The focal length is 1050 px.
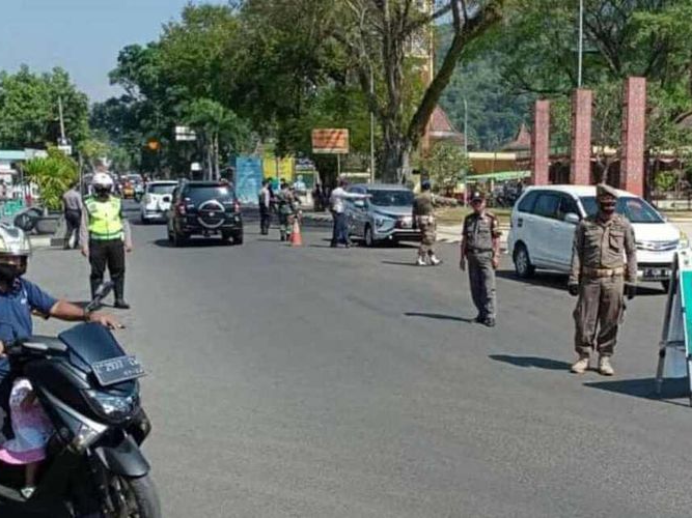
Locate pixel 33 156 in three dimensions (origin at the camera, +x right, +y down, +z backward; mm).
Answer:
(-11536, -3775, -38867)

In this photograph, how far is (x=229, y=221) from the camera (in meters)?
28.8

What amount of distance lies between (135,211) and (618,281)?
48.8 meters

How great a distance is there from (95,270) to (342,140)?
112 feet

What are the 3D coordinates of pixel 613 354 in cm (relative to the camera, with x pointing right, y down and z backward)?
(289, 104, -1139)

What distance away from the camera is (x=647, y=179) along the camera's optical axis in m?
52.0

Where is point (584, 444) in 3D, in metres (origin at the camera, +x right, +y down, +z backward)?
(1.69, 1.32, -7.48)

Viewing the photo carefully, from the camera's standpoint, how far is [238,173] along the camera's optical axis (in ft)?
214

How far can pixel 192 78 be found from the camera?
6472 cm

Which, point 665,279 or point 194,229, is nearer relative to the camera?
point 665,279

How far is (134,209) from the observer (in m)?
59.7

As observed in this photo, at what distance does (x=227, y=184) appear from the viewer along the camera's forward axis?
2999cm

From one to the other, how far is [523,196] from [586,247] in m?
10.6

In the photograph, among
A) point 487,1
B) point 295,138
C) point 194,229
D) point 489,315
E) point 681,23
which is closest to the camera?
point 489,315

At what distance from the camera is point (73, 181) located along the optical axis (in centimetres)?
3715

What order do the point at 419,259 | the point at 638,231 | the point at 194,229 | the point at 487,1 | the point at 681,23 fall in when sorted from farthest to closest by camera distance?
the point at 681,23
the point at 487,1
the point at 194,229
the point at 419,259
the point at 638,231

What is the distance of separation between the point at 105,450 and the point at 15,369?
70 centimetres

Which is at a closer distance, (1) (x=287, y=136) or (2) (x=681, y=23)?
(2) (x=681, y=23)

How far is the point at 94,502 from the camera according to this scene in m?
5.07

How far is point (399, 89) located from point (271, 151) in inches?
1368

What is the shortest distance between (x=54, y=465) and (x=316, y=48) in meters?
41.5

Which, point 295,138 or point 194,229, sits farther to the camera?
point 295,138

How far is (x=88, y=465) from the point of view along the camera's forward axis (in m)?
4.99
